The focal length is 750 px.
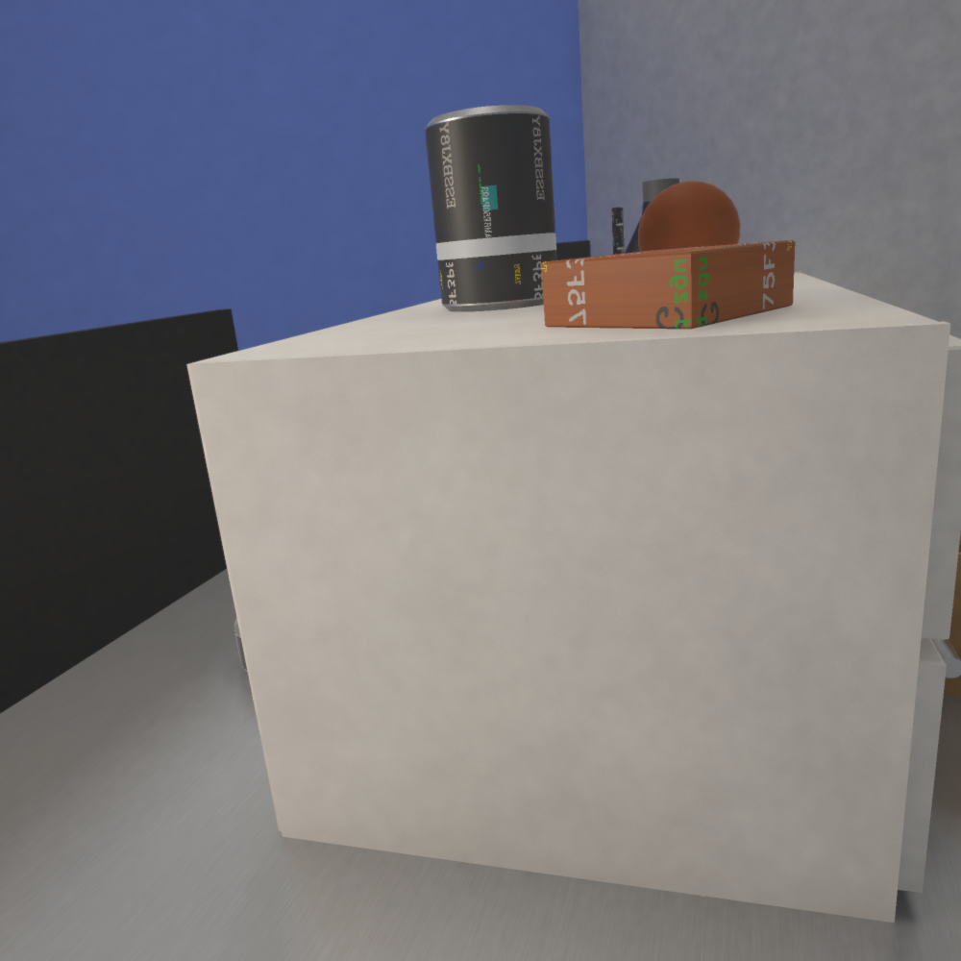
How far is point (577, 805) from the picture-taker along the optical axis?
320 mm

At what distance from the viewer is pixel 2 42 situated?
9.449ft

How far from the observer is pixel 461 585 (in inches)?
11.90

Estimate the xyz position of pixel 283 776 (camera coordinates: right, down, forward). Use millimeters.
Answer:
(-94, 141, 359)

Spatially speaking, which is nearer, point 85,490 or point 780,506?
point 780,506

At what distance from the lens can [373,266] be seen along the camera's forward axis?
3831mm

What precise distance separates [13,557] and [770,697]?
0.629m

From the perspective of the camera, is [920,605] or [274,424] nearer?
[920,605]

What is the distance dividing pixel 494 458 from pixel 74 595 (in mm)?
587

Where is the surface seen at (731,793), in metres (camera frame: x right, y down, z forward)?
(0.100, 0.124, 0.299)

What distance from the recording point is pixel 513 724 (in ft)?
1.036

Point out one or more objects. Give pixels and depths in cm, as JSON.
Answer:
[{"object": "can", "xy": [491, 206], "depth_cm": 42.6}]

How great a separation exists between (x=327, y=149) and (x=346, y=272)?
1.869 feet

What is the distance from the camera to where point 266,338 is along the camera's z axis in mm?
3627

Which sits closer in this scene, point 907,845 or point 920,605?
point 920,605

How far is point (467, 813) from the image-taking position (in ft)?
1.105

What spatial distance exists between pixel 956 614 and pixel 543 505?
281mm

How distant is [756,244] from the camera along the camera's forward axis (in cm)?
29.8
